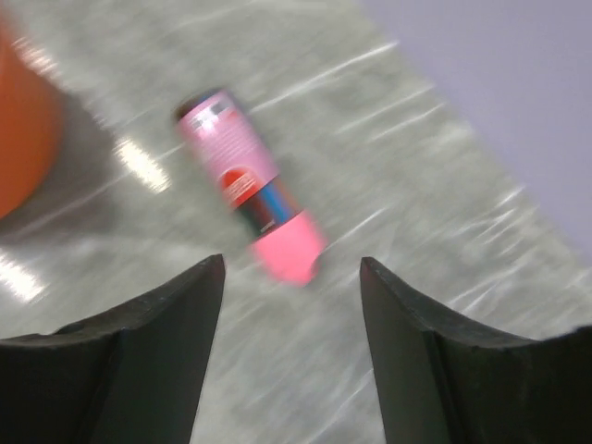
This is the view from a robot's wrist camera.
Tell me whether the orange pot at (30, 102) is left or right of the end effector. Pretty sure it's left.
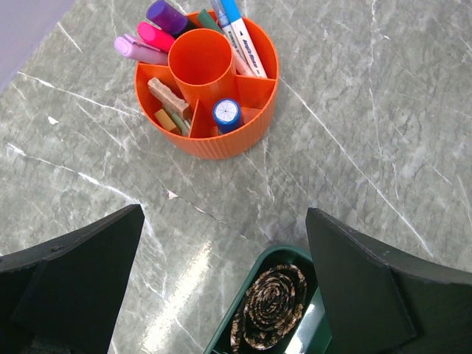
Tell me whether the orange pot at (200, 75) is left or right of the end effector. Pretty sure it's left.
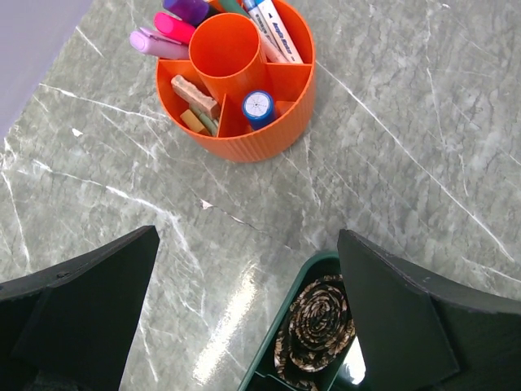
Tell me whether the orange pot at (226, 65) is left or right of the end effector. Pretty sure it's left.
